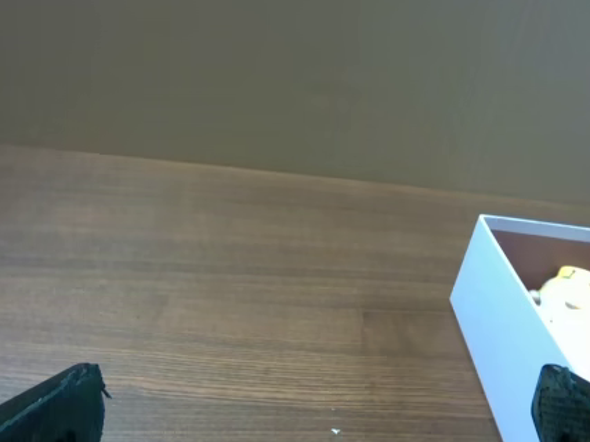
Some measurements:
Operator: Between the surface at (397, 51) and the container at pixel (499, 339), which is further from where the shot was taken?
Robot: The surface at (397, 51) is farther.
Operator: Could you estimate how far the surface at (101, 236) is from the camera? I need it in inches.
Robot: 17.5 inches, roughly.
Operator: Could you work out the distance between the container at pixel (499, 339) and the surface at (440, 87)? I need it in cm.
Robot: ~36.5 centimeters
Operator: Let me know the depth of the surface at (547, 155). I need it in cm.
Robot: 60.0 centimeters, roughly.
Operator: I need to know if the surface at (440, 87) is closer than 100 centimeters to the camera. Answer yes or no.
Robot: yes
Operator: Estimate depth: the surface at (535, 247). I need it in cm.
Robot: It's roughly 37.1 centimeters from the lens.
